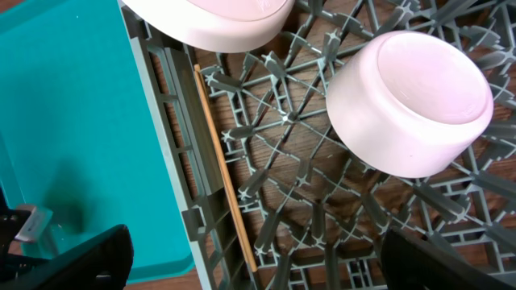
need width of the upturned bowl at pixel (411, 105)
11.0 cm

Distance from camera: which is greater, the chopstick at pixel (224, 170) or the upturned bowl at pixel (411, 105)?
the chopstick

